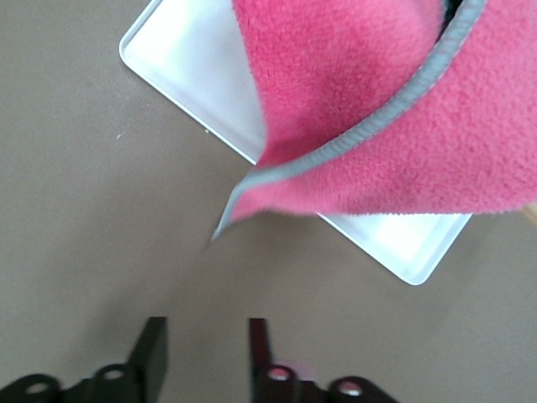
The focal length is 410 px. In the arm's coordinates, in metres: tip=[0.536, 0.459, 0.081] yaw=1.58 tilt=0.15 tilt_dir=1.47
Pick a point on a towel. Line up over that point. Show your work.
Towel: pixel (407, 47)
Going straight down, the gripper lands at: (195, 276)
Error right in the picture ≈ 0.056 m
Error up in the picture ≈ 0.104 m
Picture right, in the arm's axes = (cos(yaw), sin(yaw)) = (cos(1.58), sin(1.58)) = (-0.009, 1.000)
Picture up, in the arm's axes = (-sin(yaw), cos(yaw)) = (-1.000, -0.009)
Move = error right * picture right + error up * picture up = 0.056 * (-0.009, 1.000) + 0.104 * (-1.000, -0.009) = (-0.105, 0.055) m
New position = tip + move = (0.536, 0.459) + (-0.105, 0.055) = (0.431, 0.514) m
Length of the move = sqrt((-0.105)^2 + 0.055^2) = 0.119 m
Already lined up (within 0.02 m)? 0.119 >= 0.02, so no
